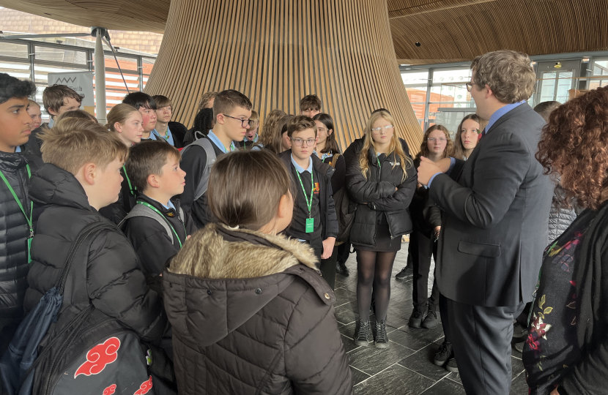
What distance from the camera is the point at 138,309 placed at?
144cm

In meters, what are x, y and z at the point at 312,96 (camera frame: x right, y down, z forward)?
(0.09, -1.06, 4.39)

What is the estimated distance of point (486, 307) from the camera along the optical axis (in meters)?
2.02

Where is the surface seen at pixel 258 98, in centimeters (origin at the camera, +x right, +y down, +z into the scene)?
(-65, -142, 605)

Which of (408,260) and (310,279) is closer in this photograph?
(310,279)

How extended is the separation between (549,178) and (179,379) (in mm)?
1758

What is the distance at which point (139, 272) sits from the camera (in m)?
1.49

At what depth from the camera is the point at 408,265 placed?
4.67 m

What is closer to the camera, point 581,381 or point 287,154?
point 581,381

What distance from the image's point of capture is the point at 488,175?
6.17 ft

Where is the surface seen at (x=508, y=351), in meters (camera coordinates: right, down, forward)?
(0.99, 0.75, 2.04)

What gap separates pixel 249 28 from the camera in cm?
613

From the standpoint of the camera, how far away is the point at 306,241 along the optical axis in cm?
301

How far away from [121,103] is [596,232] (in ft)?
10.3

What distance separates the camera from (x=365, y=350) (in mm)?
3039

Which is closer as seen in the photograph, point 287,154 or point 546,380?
point 546,380

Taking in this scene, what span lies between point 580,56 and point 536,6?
5.72 feet

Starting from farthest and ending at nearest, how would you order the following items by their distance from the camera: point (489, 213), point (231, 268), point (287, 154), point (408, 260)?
point (408, 260)
point (287, 154)
point (489, 213)
point (231, 268)

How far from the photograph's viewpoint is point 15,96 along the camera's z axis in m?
2.03

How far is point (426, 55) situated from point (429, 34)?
982 mm

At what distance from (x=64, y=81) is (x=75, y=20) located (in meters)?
6.05

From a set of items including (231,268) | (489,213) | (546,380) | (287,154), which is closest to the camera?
(231,268)

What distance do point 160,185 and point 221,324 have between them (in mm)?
1168
